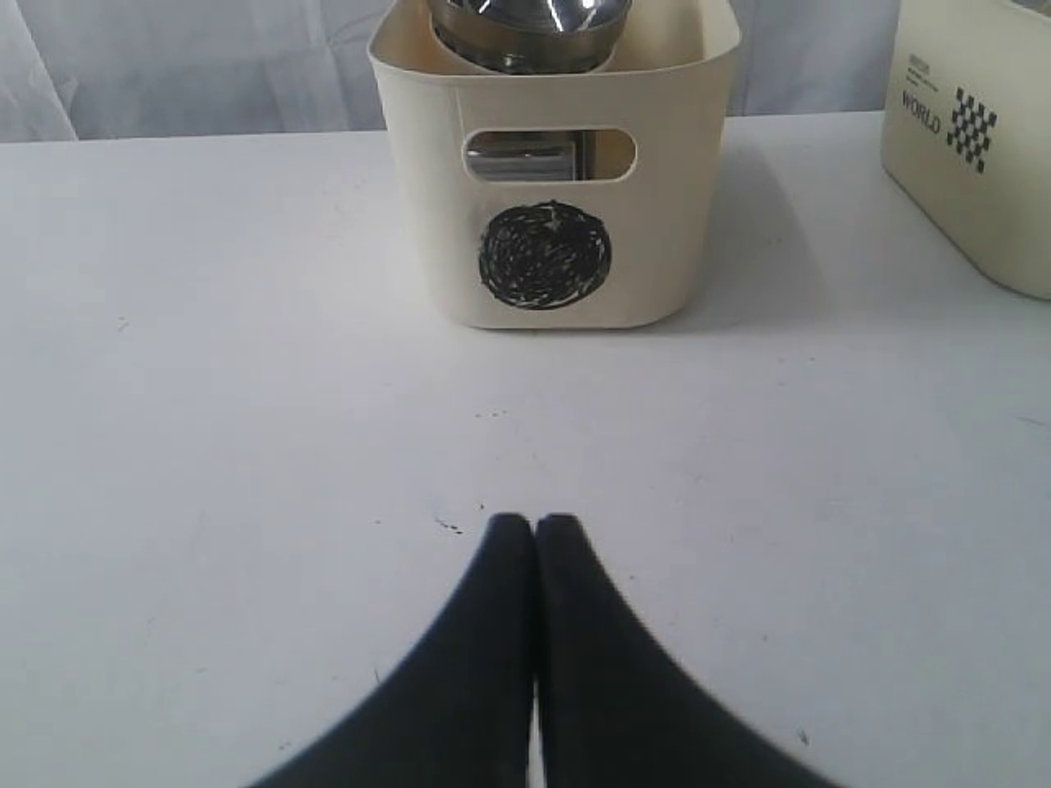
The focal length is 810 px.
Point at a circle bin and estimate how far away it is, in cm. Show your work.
Pixel: (537, 250)
Edge pixels: (396, 164), (716, 164)
Size in the image = 716 − 396 = 320 px
Real size ≈ 15.7 cm
Distance = focal length × real size ÷ size in the image = 810 × 15.7 ÷ 320 = 39.7 cm
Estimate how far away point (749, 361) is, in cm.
41.4
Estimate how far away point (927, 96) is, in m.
0.501
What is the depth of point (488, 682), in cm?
7.5
